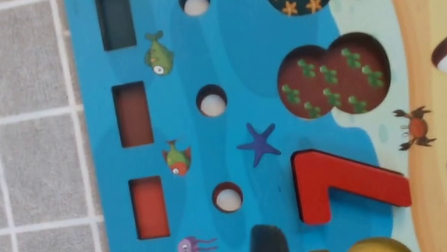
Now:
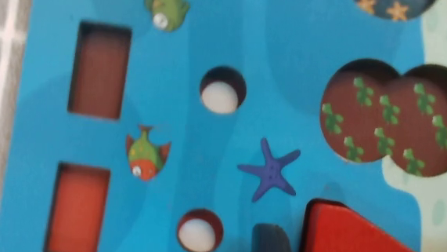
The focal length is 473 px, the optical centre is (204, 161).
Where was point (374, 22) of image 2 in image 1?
[295, 19]
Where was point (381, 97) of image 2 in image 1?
[320, 67]
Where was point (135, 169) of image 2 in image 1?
[174, 170]
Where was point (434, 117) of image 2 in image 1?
[363, 68]
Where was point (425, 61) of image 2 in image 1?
[340, 33]
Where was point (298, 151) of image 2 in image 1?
[273, 124]
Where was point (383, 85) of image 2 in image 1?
[319, 58]
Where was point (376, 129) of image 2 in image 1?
[324, 90]
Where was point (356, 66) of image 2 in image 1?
[294, 54]
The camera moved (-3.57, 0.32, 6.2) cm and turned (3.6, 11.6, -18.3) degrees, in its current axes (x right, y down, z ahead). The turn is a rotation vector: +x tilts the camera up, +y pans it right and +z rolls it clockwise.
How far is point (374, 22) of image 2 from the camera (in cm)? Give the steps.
Match in image 1: (295, 19)
Lens distortion: small
With the camera's turn undone = (295, 19) rotated by (-3.6, -11.6, 18.3) degrees = (233, 73)
Disparity in x = 233 - 374 = -141 px
Pixels from centre = 233 - 204 = 29 px
Depth = (focal length · move right - pixels from centre · move ahead) / disparity = (473 · (-3.57) - 29 · 6.2) / (-141) = (-1688.61 - 179.8) / (-141) = -1868.41 / (-141) = 13.3 cm
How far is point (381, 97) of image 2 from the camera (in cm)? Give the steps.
Match in image 1: (320, 67)
Lens distortion: small
With the camera's turn undone = (320, 67) rotated by (-3.6, -11.6, 18.3) degrees = (241, 124)
Disparity in x = 241 - 381 = -140 px
Pixels from centre = 241 - 204 = 37 px
Depth = (focal length · move right - pixels from centre · move ahead) / disparity = (473 · (-3.57) - 37 · 6.2) / (-140) = (-1688.61 - 229.4) / (-140) = -1918.01 / (-140) = 13.7 cm
